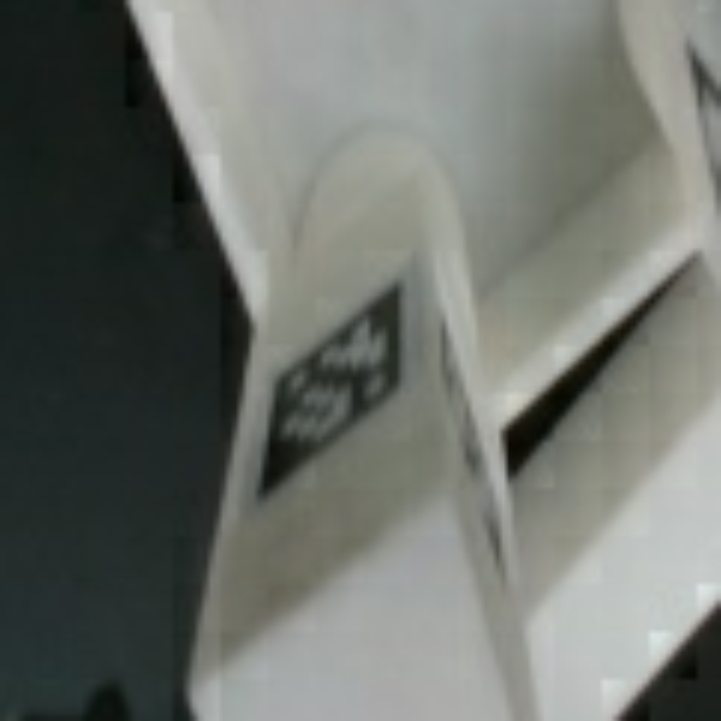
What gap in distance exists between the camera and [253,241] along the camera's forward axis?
6.04 inches

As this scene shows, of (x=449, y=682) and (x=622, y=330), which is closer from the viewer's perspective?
(x=449, y=682)

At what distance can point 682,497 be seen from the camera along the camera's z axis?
16.3cm

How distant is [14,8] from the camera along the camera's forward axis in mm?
176

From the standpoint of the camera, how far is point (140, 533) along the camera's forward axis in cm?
20.0

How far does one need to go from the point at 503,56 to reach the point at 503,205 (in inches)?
0.64

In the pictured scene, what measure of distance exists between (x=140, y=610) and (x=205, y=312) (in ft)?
0.133

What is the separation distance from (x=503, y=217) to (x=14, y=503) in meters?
0.103

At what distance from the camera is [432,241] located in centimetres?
13.4

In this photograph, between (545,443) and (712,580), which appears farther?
(545,443)

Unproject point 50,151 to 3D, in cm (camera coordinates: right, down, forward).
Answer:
(-5.7, -2.2, 18.2)

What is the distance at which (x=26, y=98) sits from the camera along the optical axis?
7.08 inches

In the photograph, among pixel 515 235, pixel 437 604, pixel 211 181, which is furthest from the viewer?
pixel 515 235

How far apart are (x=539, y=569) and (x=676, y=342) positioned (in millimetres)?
36

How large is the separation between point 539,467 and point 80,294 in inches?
3.61

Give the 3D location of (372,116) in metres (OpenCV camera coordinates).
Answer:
(0.002, -0.026, 0.175)

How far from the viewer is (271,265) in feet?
0.513

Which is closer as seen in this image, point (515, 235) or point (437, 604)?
point (437, 604)

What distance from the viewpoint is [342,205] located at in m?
0.161

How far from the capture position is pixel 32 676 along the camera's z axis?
8.19 inches

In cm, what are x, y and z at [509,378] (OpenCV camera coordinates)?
(2.5, 0.2, 15.8)

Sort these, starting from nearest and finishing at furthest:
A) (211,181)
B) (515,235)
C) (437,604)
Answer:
(437,604), (211,181), (515,235)

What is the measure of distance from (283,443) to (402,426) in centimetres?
2.1
